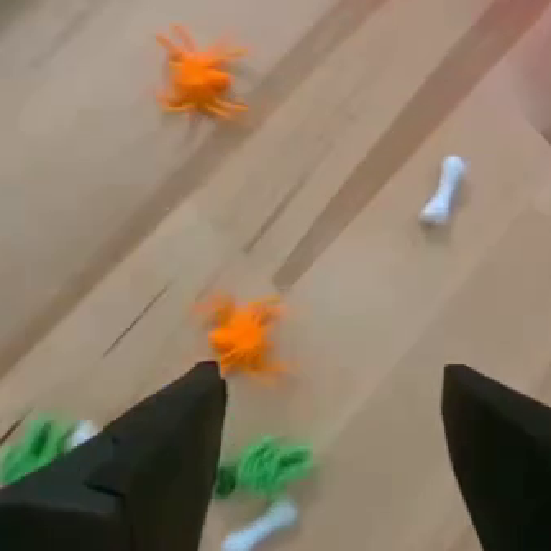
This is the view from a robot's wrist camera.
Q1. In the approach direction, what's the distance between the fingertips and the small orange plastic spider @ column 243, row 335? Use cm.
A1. around 5.3 centimeters

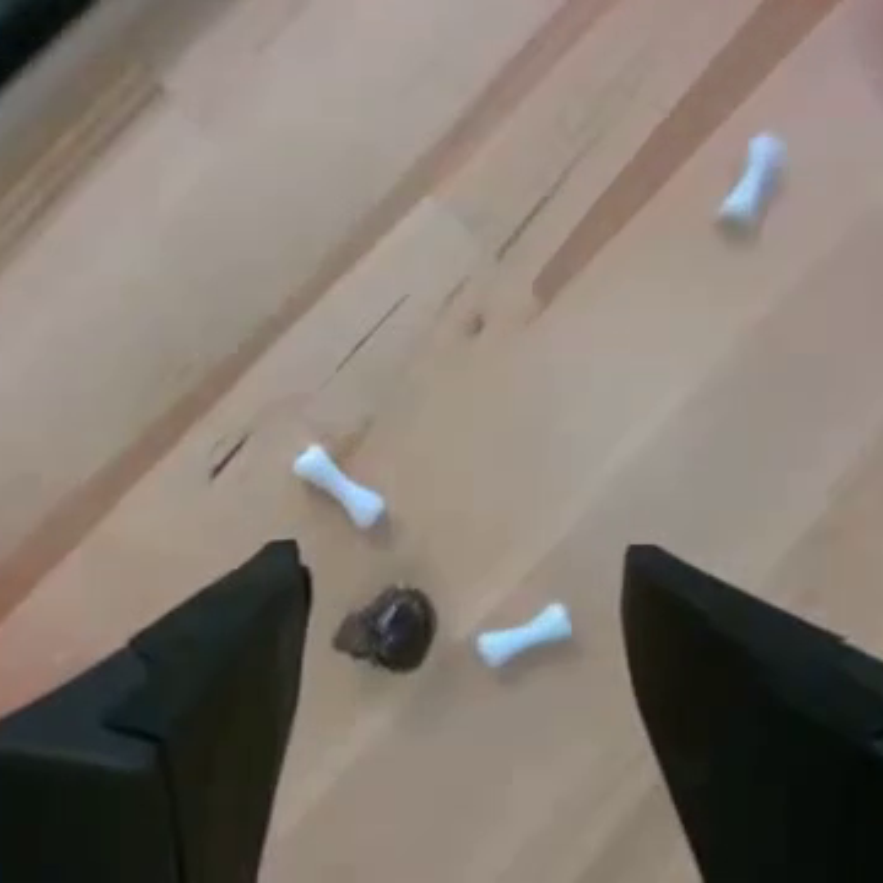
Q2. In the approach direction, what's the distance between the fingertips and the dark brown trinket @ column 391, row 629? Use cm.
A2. around 7.1 centimeters

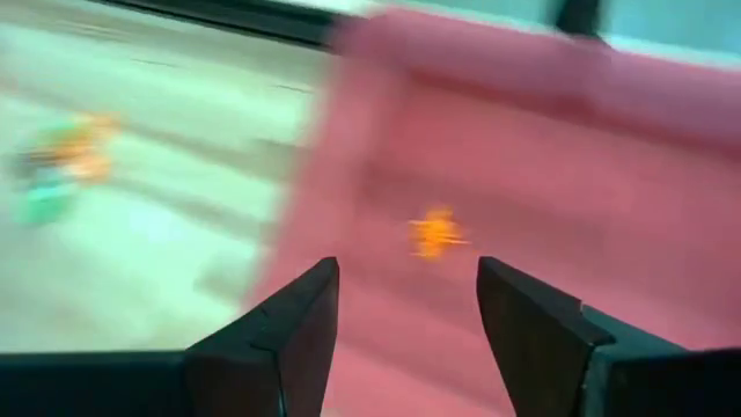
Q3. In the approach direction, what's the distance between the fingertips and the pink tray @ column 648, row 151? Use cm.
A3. around 10.1 centimeters

